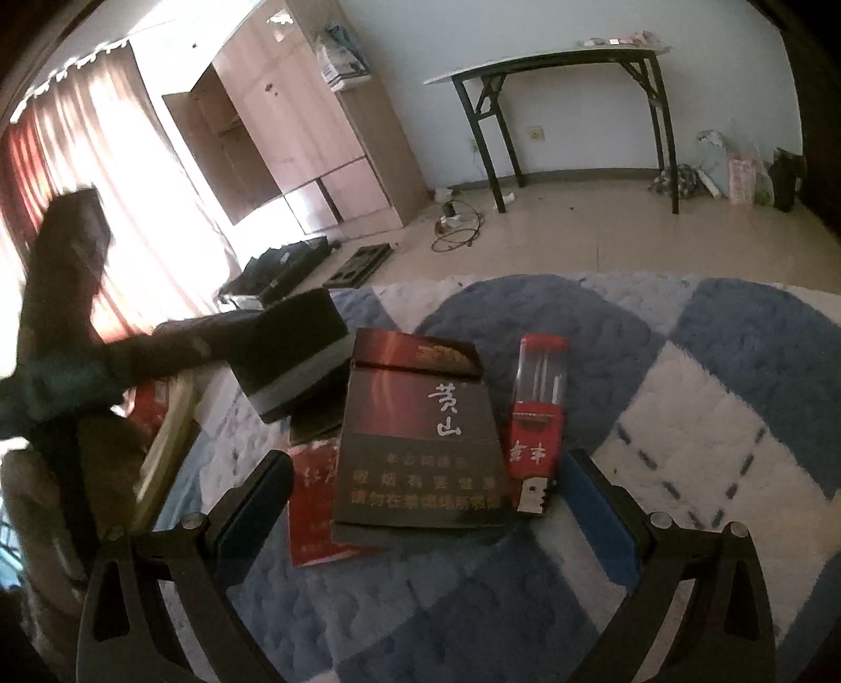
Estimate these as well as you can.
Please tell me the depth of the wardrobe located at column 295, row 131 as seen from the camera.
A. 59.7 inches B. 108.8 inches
A
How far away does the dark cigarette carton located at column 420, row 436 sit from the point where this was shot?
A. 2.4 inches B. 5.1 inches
B
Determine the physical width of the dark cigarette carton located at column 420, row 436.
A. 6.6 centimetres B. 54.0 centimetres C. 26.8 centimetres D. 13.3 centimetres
A
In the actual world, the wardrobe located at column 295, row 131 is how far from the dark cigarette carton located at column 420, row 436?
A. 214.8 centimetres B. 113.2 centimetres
A
